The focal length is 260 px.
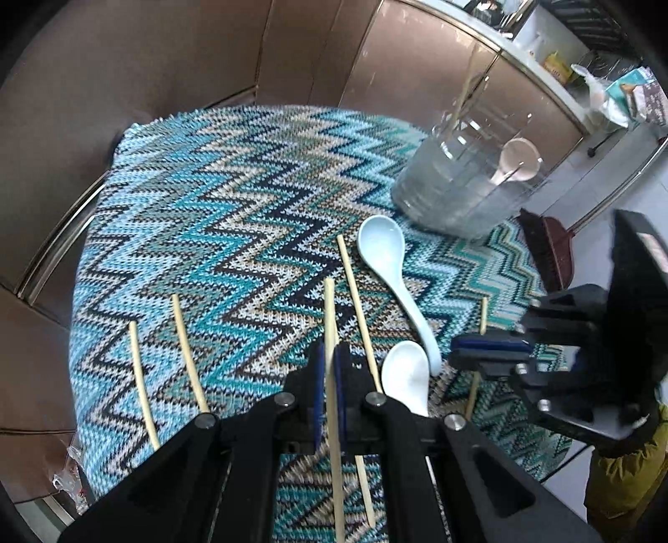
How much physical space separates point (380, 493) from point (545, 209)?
1.04 m

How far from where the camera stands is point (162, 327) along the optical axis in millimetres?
156

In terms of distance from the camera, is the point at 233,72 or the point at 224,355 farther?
the point at 233,72

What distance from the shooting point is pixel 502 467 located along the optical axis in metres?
0.04

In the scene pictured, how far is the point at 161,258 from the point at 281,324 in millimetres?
114

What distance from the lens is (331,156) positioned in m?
0.28

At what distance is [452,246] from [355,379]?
0.24 m

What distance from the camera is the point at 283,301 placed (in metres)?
0.19

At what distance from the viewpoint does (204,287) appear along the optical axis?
179 millimetres

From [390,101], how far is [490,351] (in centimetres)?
103.1

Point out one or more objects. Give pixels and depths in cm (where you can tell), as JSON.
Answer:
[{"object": "clear holder", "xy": [459, 188]}, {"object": "zigzag-cloth bench", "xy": [208, 234], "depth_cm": 19.6}]

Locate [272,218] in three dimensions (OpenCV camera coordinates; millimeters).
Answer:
(-52, -55, 219)

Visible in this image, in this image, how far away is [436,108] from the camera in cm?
75.7

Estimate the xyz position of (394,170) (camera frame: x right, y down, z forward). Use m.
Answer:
(0.082, -0.142, 0.301)

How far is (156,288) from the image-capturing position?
0.17 meters

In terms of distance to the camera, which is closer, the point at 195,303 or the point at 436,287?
the point at 195,303

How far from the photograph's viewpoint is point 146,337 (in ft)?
0.49

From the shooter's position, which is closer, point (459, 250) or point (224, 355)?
point (224, 355)
